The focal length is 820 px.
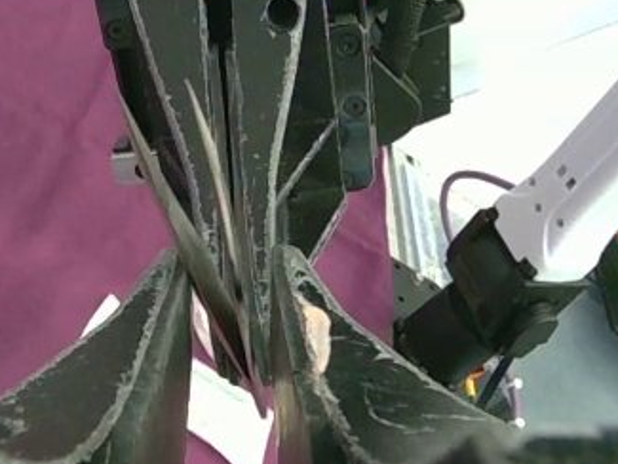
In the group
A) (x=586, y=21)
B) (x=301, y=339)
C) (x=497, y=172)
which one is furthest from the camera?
(x=497, y=172)

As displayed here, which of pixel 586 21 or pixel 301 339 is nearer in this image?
pixel 301 339

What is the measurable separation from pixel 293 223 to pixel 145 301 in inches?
4.44

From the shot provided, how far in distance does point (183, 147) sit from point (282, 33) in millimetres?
35

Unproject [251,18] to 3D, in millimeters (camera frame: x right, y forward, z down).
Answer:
(-14, 188, -50)

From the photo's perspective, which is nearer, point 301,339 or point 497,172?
point 301,339

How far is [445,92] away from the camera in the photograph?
354 millimetres

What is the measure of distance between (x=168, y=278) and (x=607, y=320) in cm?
90.7

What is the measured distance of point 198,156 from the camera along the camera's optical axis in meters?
0.183

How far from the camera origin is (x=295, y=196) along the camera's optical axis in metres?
0.223

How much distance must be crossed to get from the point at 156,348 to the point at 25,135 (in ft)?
1.573

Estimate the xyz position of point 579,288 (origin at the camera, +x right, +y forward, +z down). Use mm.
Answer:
(180, 576, 36)

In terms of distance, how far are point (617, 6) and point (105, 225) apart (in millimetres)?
331

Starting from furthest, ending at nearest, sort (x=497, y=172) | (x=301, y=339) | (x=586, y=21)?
1. (x=497, y=172)
2. (x=586, y=21)
3. (x=301, y=339)

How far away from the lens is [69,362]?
92 mm

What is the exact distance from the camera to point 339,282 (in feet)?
2.163

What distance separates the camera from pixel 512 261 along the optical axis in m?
0.574

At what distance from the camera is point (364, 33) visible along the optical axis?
0.223 metres

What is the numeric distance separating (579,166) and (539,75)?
0.364m

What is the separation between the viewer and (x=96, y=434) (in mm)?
68

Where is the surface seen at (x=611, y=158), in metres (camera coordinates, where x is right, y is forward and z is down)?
(0.182, 0.514, -0.046)

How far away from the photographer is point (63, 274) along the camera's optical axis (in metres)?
0.484

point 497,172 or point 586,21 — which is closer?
point 586,21
